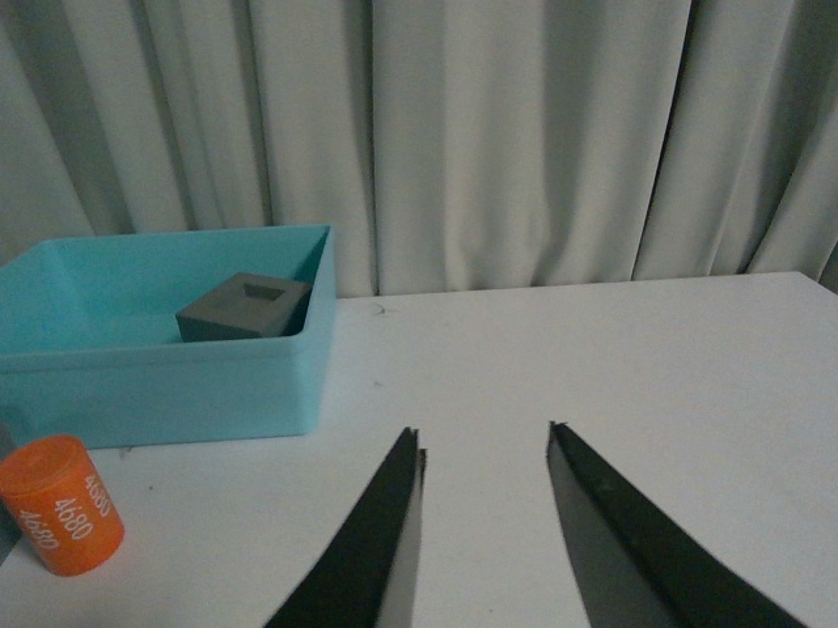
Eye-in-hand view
If the wrist camera were rolled a full turn about its viewing axis before the shot, which side of the orange cylinder located at [54, 491] would the square-recess cube located at [252, 306] appear on, left or right?
right
If I tell someone to run a cable straight from the camera to one object, which needs less cable, the square-recess cube located at [252, 306] or the orange cylinder located at [54, 491]?
the orange cylinder
Sweeping a sheet leftward across the whole view, which ends up covered first: the orange cylinder located at [54, 491] or the square-recess cube located at [252, 306]?
the square-recess cube
Cutting away the image from the bottom up, is the orange cylinder located at [54, 491] gone before the square-recess cube located at [252, 306]?
yes
